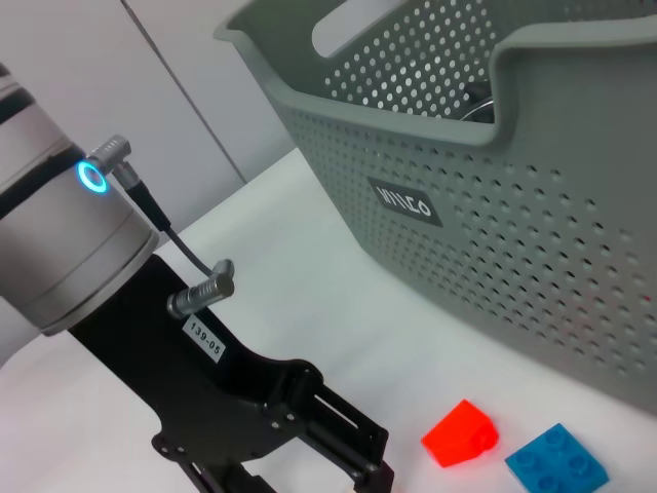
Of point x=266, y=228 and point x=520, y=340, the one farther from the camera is point x=266, y=228.
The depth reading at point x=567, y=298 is 250 mm.
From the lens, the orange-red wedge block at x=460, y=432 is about 297 mm away.
